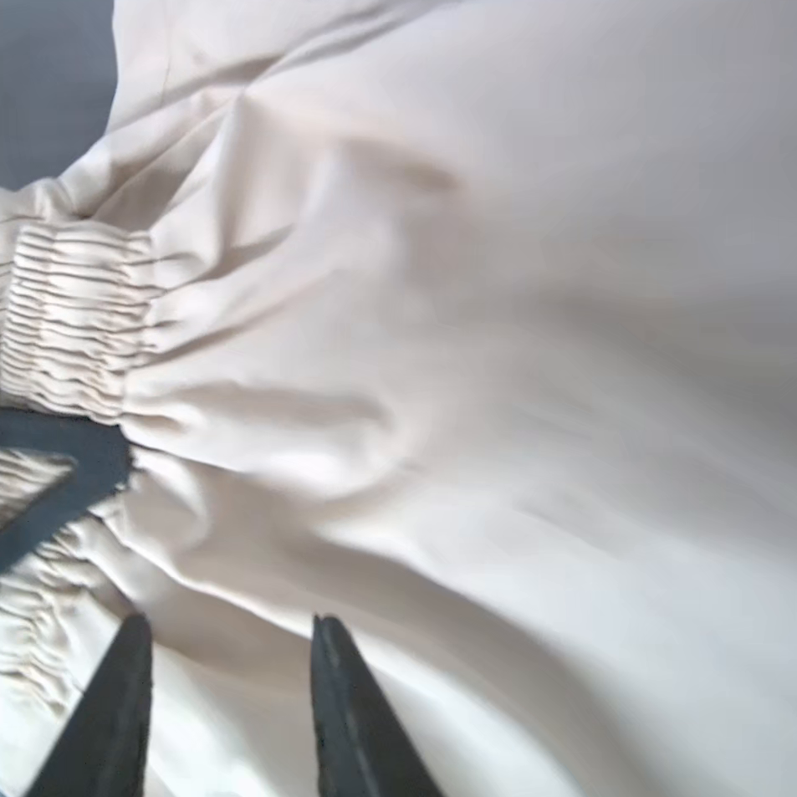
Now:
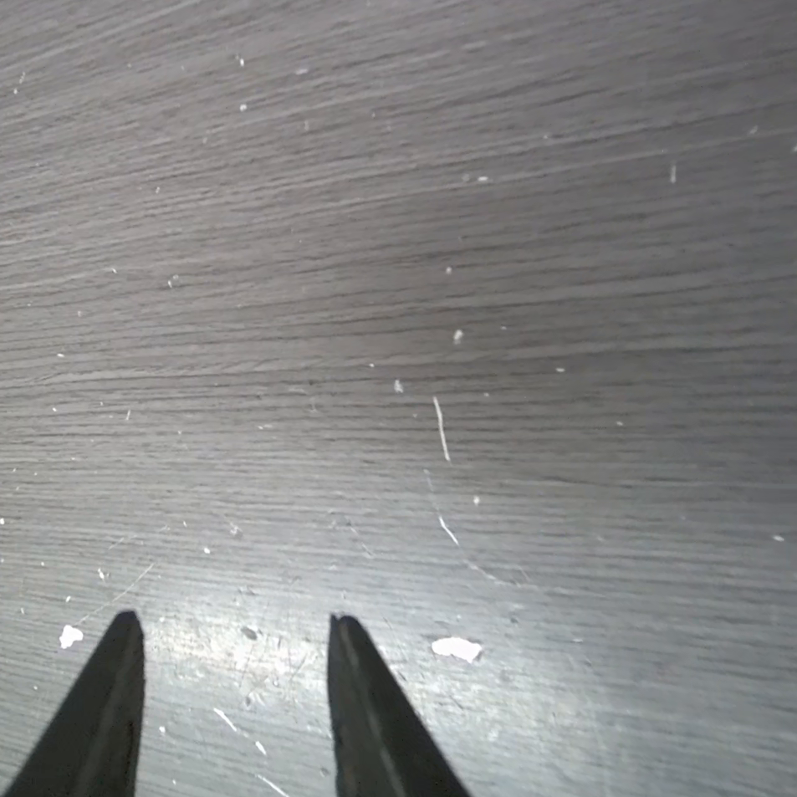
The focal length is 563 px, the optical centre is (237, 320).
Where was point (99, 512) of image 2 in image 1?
hidden
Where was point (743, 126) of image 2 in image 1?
out of view
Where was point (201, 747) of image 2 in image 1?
out of view
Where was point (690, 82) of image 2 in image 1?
out of view
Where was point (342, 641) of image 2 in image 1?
on the gripper
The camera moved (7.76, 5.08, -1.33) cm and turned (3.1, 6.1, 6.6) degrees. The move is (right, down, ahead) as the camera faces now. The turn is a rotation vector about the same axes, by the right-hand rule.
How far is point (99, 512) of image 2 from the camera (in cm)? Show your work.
Same point in image 1: hidden, so can't triangulate
Estimated depth ≈ 20.5 cm
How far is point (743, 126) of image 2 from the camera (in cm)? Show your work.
Same point in image 1: out of view, so can't triangulate
Estimated depth ≈ 13.3 cm
